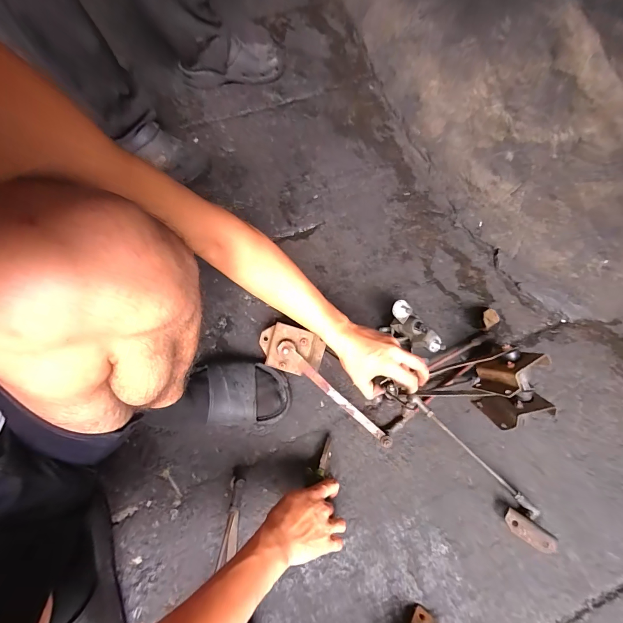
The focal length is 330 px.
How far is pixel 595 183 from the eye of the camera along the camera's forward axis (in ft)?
2.292

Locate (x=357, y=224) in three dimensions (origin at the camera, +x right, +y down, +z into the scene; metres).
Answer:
(0.106, -0.201, 0.755)

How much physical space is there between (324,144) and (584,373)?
30.64 inches

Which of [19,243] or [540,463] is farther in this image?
[540,463]

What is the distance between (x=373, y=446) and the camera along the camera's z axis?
22.35 inches

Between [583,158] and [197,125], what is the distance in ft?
3.040

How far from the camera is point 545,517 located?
52.9 centimetres

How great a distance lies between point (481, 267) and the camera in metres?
0.719

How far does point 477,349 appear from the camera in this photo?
2.037 feet

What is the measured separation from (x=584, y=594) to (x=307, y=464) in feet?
1.495

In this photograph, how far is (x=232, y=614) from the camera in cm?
32.5

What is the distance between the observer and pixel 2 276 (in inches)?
6.13

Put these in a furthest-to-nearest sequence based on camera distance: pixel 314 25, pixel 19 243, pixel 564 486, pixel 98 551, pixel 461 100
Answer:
pixel 314 25, pixel 461 100, pixel 564 486, pixel 98 551, pixel 19 243

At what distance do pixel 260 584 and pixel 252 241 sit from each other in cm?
39.4

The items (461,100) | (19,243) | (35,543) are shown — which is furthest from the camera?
(461,100)

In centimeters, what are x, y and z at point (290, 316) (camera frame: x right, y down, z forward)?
(-3.1, 0.7, 48.4)

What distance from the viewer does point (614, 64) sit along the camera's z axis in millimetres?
742

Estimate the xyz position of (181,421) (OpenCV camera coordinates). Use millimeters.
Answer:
(-211, 177, 528)

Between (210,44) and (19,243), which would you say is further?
(210,44)

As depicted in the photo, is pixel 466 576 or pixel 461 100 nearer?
pixel 466 576

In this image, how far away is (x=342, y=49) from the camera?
103.9 centimetres

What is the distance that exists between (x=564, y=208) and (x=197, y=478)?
90.4 cm

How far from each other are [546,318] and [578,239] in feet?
0.605
